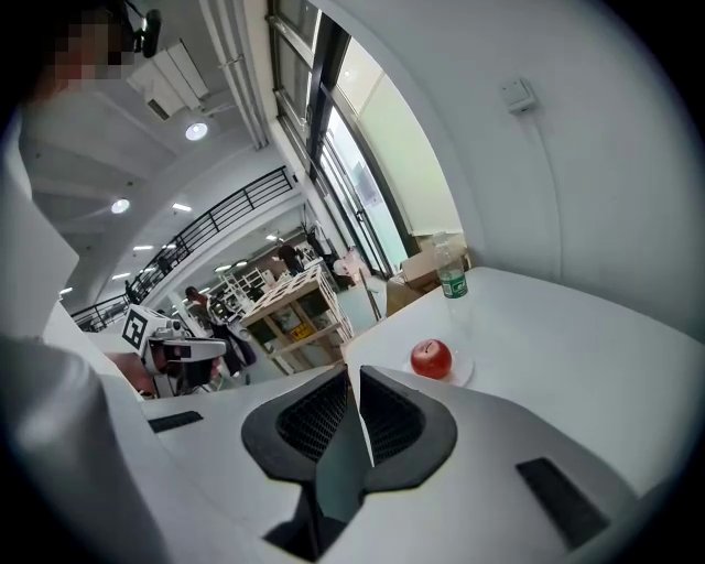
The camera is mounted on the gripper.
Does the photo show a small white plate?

Yes

